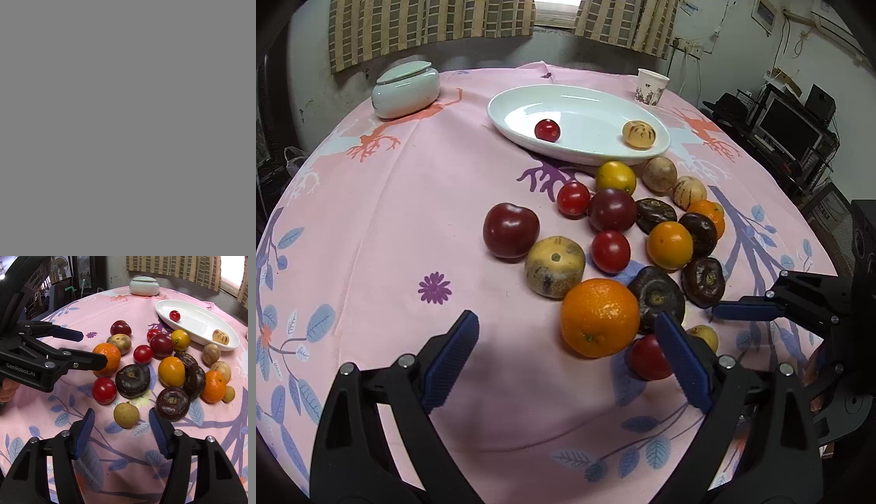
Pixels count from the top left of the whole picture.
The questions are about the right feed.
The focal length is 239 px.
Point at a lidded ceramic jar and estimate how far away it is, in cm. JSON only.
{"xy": [406, 89], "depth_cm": 26.4}
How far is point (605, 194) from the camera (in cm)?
18.4
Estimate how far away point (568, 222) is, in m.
0.204
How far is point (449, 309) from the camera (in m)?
0.140
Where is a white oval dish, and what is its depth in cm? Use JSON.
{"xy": [504, 112], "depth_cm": 29.0}
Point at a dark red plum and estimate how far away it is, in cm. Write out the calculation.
Location: (510, 230)
Opposite edges: (502, 260), (517, 205)
Apparent size = √((517 − 502)² + (260 − 205)²) = 57 px
Physical size ≈ 3.9 cm
Depth = focal length × physical size / apparent size = 239 × 3.9 / 57 = 16.4 cm
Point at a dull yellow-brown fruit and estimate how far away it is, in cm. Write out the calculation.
Location: (555, 266)
Opposite edges: (544, 297), (564, 236)
Apparent size = √((564 − 544)² + (297 − 236)²) = 64 px
Physical size ≈ 4.1 cm
Depth = focal length × physical size / apparent size = 239 × 4.1 / 64 = 15.3 cm
